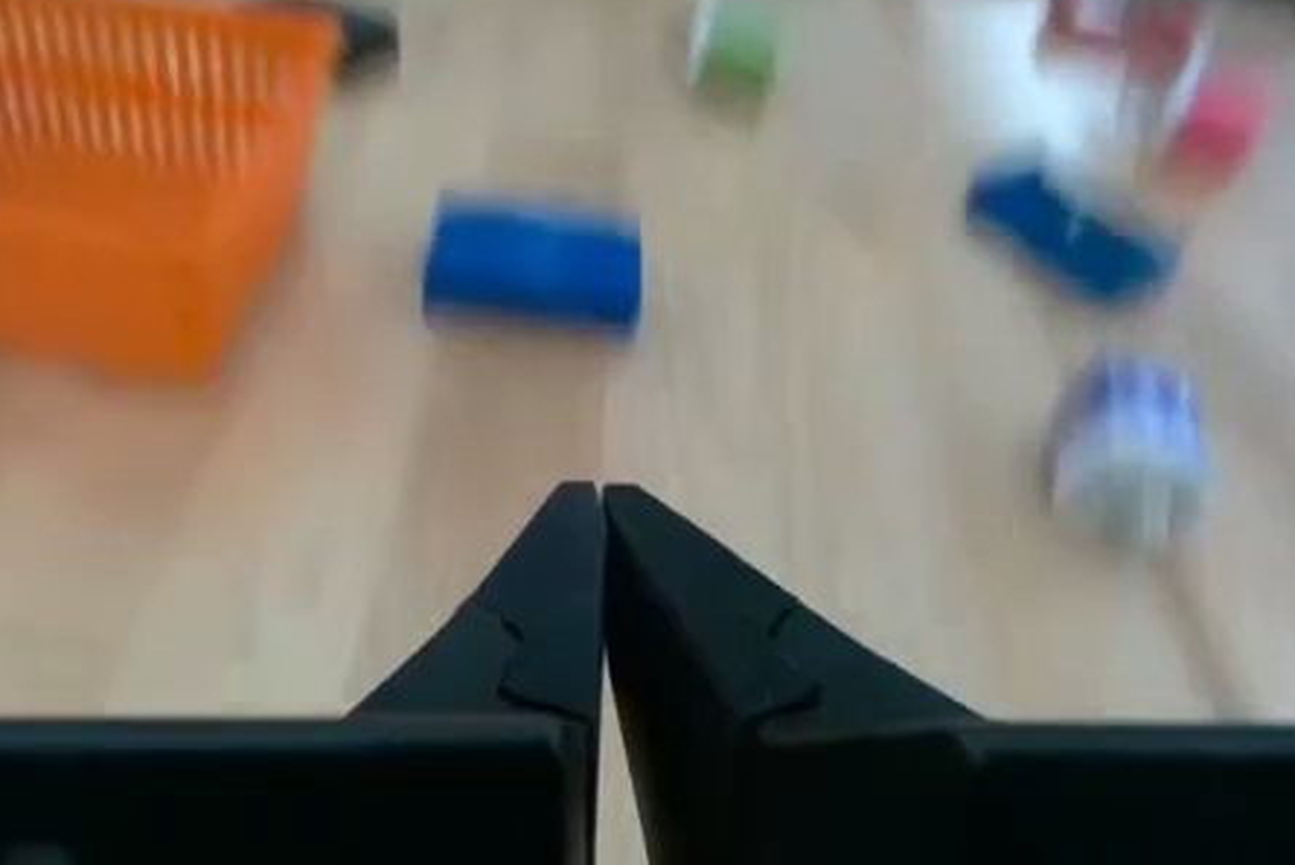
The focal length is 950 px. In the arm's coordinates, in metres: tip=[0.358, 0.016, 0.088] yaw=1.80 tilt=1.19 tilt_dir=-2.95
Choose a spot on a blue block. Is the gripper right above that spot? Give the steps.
Blue block: at (531, 266)
Spot straight below the gripper: (512, 841)
Offset right in the picture ~ 0.003 m
Offset up in the picture ~ 0.147 m
Picture right, in the arm's axes = (cos(yaw), sin(yaw)) = (cos(1.80), sin(1.80)) = (-0.227, 0.974)
Picture up, in the arm's axes = (-sin(yaw), cos(yaw)) = (-0.974, -0.227)
Move = offset right * picture right + offset up * picture up = 0.003 * (-0.227, 0.974) + 0.147 * (-0.974, -0.227) = (-0.144, -0.030) m
Target = tip + move = (0.358, 0.016) + (-0.144, -0.030) = (0.214, -0.014) m
Length of the move = sqrt((-0.144)**2 + (-0.030)**2) = 0.147 m
Lined up (within 0.02 m)? 0.147 >= 0.02, so no
